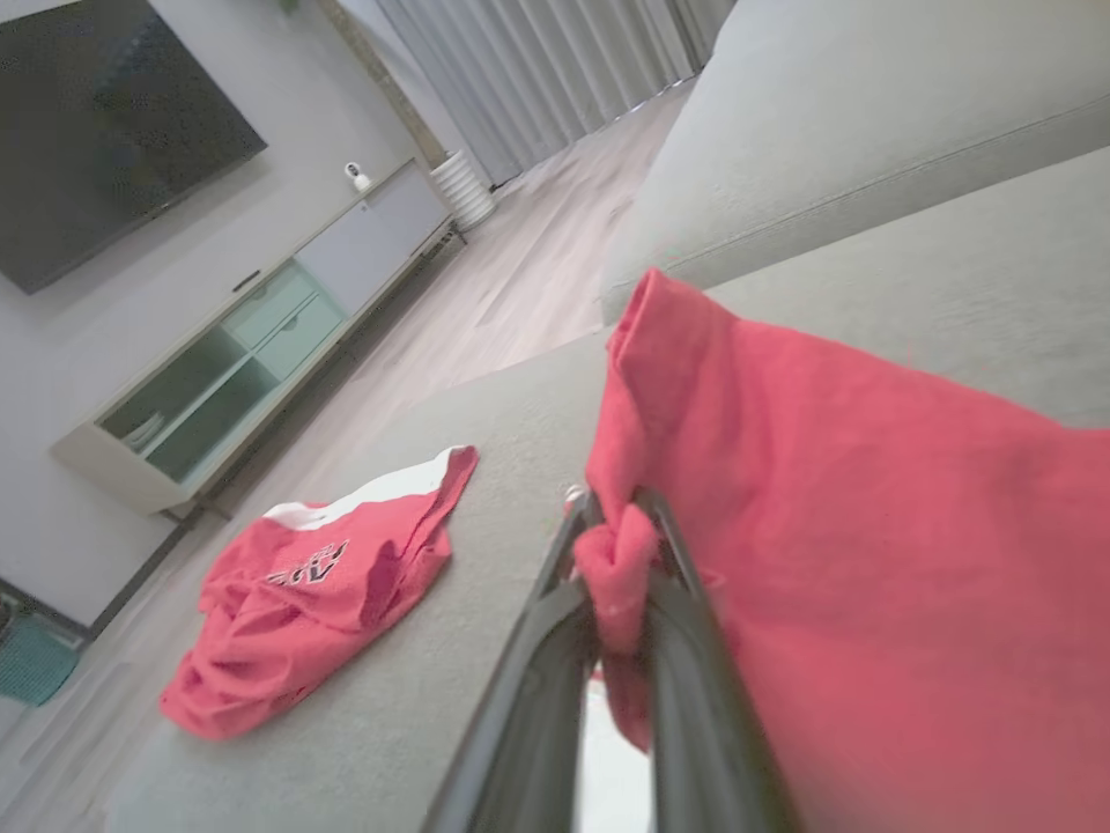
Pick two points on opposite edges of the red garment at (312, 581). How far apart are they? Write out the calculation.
Actual span ~ 27.3 cm
Opposite edges: (161, 707), (472, 449)
Span in the image = sqrt((472 - 161)**2 + (707 - 449)**2) = 404 px
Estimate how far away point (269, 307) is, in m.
2.175
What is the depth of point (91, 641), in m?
1.811
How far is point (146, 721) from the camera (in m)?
1.262
